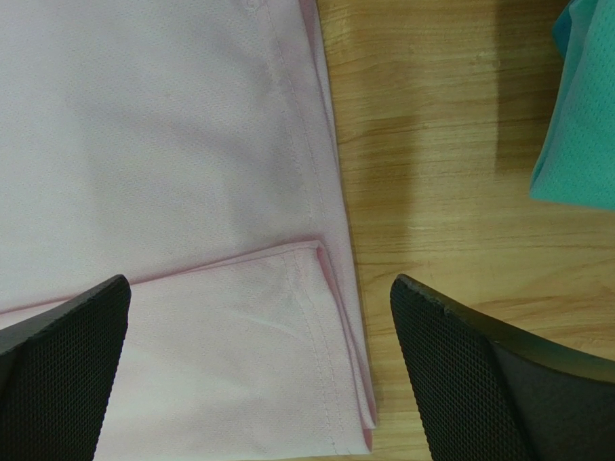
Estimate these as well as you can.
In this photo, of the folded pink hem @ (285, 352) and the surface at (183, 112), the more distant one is the folded pink hem @ (285, 352).
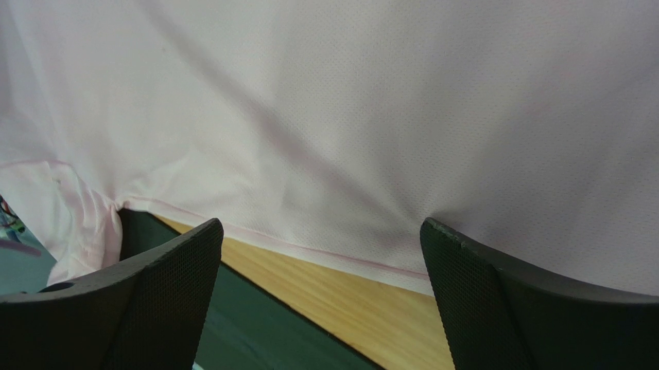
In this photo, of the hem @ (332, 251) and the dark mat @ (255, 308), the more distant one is the dark mat.
